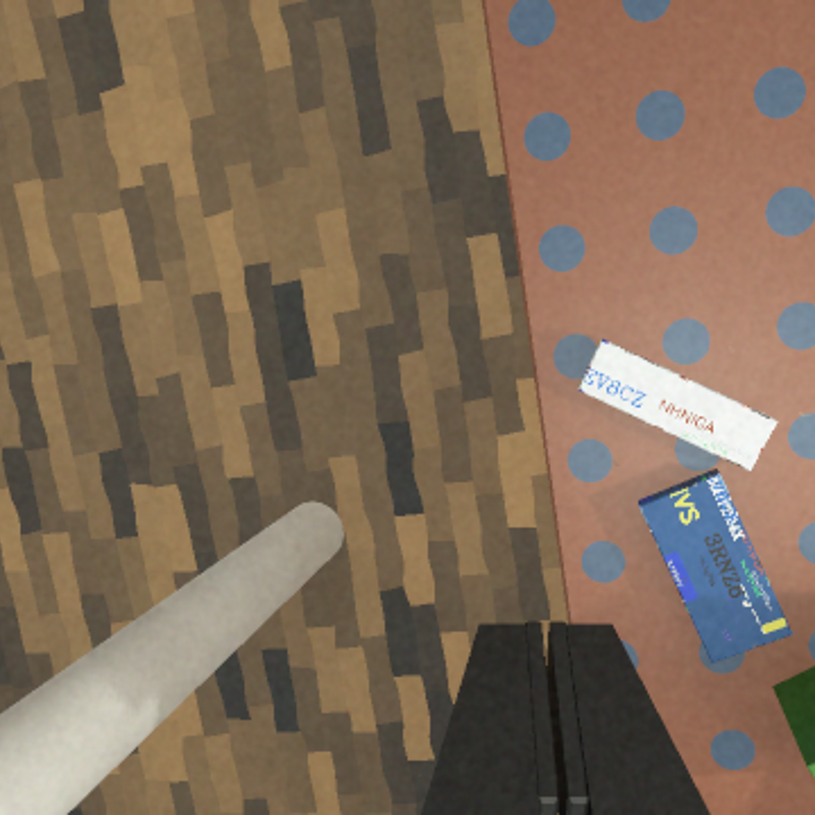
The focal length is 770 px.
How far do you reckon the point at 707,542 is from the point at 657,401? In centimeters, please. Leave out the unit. 7.6
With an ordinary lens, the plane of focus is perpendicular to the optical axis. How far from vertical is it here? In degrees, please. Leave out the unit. 73
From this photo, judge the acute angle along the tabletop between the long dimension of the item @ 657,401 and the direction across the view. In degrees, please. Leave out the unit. 24
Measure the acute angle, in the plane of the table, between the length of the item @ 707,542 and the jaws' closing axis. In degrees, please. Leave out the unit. 64
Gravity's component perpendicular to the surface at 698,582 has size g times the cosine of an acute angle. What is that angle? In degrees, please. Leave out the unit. 0
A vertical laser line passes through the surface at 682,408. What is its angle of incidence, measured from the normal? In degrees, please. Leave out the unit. 0
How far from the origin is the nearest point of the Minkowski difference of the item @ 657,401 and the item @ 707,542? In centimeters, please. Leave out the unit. 0.7
